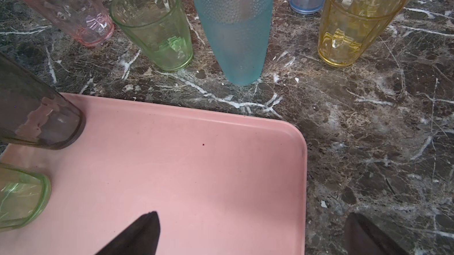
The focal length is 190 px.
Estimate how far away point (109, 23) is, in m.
0.335
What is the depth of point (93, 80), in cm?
30.6
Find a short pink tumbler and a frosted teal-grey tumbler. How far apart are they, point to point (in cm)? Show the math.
Short pink tumbler: at (63, 1), depth ≈ 26.5 cm
Frosted teal-grey tumbler: at (235, 28), depth ≈ 18.5 cm
Gap across the image ≈ 25.1 cm
Depth gap = 26.5 − 18.5 = 8.0 cm
Total distance = √(gap across the image² + depth gap²) = √(25.1² + 8.0²) = 26.3 cm
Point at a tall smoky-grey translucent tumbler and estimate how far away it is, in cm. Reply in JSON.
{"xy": [21, 102], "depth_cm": 19.3}
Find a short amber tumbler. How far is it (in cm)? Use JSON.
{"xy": [359, 16], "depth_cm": 20.6}
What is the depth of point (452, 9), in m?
0.323
